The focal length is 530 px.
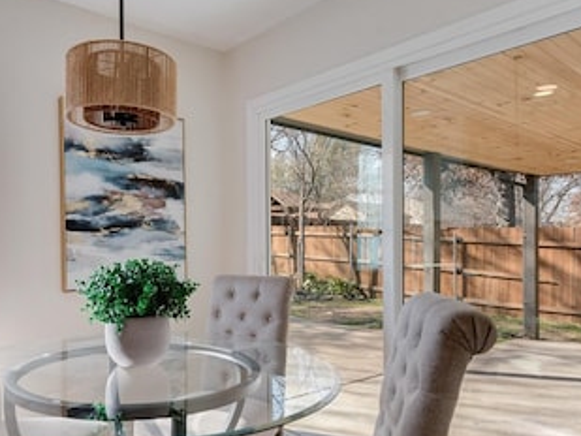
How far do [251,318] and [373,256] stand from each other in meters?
0.71

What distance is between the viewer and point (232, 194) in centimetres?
350

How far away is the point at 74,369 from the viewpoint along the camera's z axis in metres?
1.79

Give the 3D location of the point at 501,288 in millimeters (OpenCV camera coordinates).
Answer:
(869, 310, 2392)

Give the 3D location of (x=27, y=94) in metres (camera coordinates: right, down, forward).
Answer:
(-1.39, -0.65, 2.63)

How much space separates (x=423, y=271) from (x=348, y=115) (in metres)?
0.94

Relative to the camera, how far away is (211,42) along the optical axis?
346 centimetres

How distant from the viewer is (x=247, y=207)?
338 cm

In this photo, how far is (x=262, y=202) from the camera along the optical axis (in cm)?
332

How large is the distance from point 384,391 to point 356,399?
1255 millimetres

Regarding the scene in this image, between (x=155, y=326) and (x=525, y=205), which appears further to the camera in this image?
(x=525, y=205)

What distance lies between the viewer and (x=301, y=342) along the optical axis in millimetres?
3081

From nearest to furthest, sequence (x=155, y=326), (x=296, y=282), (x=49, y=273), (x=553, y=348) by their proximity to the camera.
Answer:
(x=155, y=326) → (x=553, y=348) → (x=49, y=273) → (x=296, y=282)

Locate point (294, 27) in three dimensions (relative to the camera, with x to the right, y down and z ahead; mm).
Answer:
(-9, -1089, 3150)

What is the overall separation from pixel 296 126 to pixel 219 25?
771mm

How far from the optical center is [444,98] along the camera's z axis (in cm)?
260

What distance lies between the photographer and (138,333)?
5.58ft

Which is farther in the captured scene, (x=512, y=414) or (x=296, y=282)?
(x=296, y=282)

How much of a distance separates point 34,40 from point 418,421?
8.51ft

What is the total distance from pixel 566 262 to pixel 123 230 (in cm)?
218

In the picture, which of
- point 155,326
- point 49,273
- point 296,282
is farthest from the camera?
point 296,282

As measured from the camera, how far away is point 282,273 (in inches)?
127

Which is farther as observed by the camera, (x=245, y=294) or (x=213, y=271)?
(x=213, y=271)
